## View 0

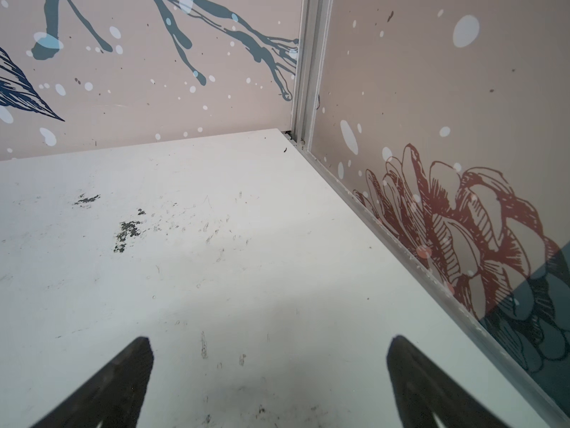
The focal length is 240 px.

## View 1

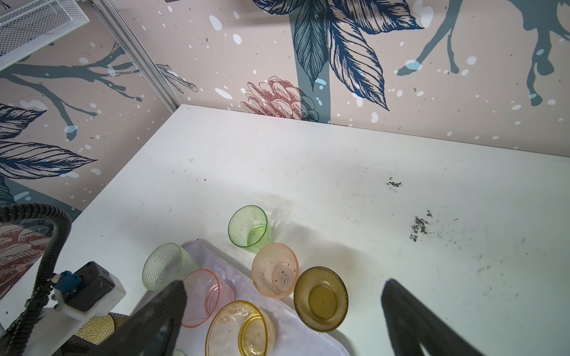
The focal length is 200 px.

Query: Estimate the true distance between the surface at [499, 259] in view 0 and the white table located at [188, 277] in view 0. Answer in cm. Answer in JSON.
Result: {"value_cm": 30.8}
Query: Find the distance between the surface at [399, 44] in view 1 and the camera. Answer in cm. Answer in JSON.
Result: {"value_cm": 37.9}
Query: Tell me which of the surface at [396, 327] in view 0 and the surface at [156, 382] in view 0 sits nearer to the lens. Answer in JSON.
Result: {"value": "surface at [156, 382] in view 0"}
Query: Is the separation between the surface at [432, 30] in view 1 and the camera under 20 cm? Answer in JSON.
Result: {"value": false}
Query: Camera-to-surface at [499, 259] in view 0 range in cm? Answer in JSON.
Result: {"value_cm": 25.1}
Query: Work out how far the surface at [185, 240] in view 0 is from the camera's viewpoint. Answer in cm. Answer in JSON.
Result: {"value_cm": 27.0}
